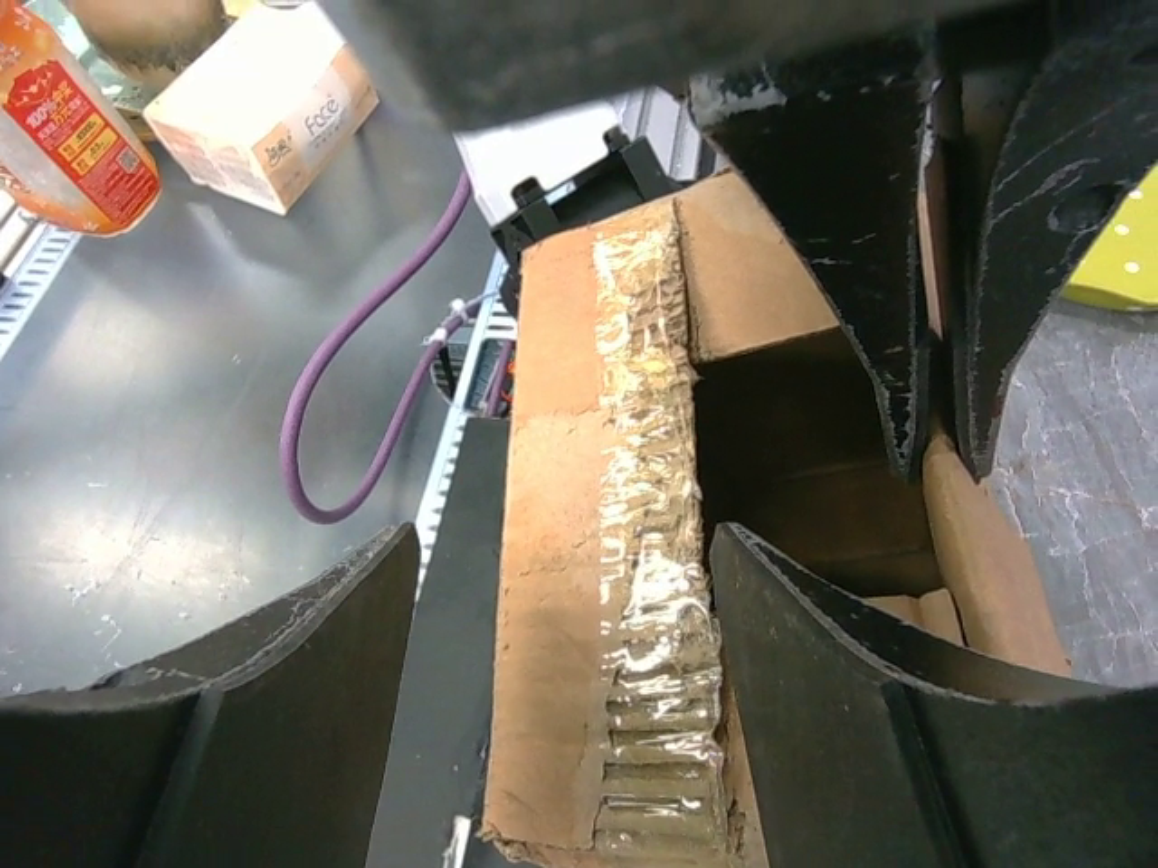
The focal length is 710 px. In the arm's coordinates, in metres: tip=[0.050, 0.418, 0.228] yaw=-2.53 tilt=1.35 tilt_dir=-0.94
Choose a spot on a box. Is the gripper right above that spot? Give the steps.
Box: pixel (256, 118)
Going straight down, the gripper lands at: (570, 546)
Offset right in the picture: about -0.223 m
Offset up in the picture: about 0.351 m
Picture right, in the arm's axes = (cos(yaw), sin(yaw)) = (cos(-2.53), sin(-2.53)) = (-0.819, -0.574)
Picture up, in the arm's axes = (-sin(yaw), cos(yaw)) = (0.574, -0.819)
Move = offset right * picture right + offset up * picture up = -0.223 * (-0.819, -0.574) + 0.351 * (0.574, -0.819) = (0.384, -0.159) m
New position = tip + move = (0.050, 0.418) + (0.384, -0.159) = (0.434, 0.259) m
Distance to move = sqrt(0.384^2 + (-0.159)^2) = 0.416 m
Lined up (within 0.02 m)? 0.416 >= 0.02, so no
